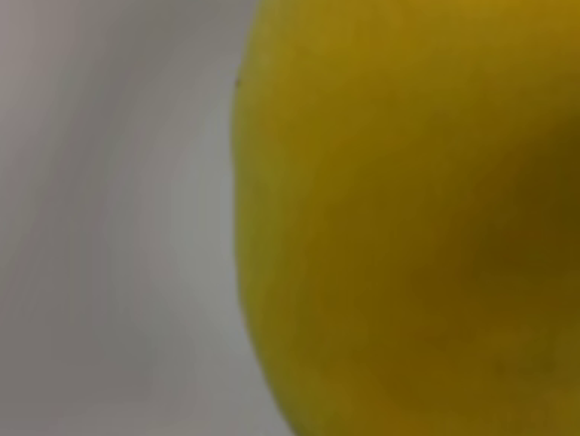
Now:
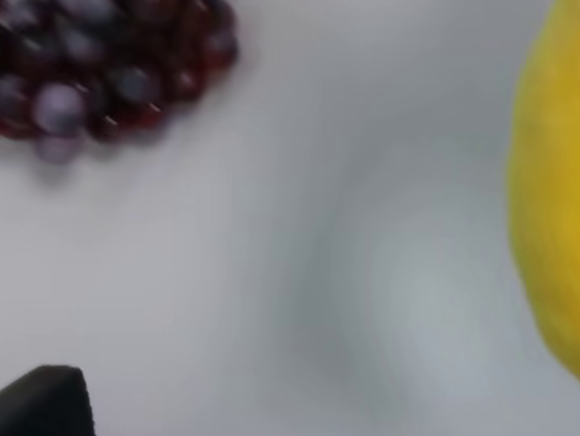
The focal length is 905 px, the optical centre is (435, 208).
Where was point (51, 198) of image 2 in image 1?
out of view
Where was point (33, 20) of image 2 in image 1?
out of view
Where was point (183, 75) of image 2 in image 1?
out of view
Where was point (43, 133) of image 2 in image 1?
out of view
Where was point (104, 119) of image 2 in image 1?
out of view
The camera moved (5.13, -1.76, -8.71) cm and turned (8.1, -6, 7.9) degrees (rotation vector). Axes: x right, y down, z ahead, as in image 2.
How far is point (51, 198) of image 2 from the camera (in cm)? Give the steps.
In image 1: out of view, so can't triangulate
Depth by eye ≈ 40.0 cm
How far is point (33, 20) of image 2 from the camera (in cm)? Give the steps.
In image 1: out of view, so can't triangulate
Depth by eye ≈ 33.7 cm
